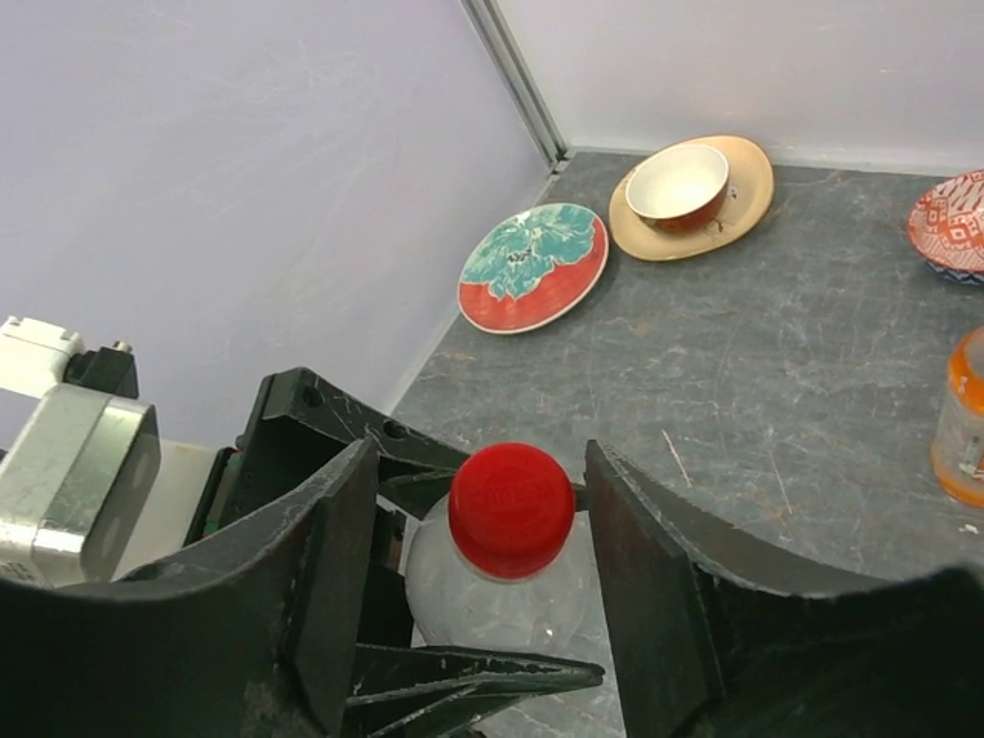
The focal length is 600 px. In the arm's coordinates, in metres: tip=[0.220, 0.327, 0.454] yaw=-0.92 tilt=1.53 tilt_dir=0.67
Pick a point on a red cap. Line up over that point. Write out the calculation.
Red cap: at (511, 511)
Spot straight below the gripper: (487, 459)
Error right in the picture ≈ 0.004 m
Error up in the picture ≈ -0.013 m
Picture right, in the arm's axes = (cos(yaw), sin(yaw)) = (cos(-0.92), sin(-0.92)) = (0.606, -0.796)
Picture up, in the arm's axes = (-sin(yaw), cos(yaw)) = (0.796, 0.606)
Move = error right × picture right + error up × picture up = 0.004 × (0.606, -0.796) + (-0.013) × (0.796, 0.606) = (-0.008, -0.011) m
Goal = tip + move = (0.220, 0.327) + (-0.008, -0.011) = (0.212, 0.316) m
Length of the move = √((-0.008)² + (-0.011)²) = 0.014 m
Lined up to begin with (within 0.02 m)? 0.014 < 0.02, so yes
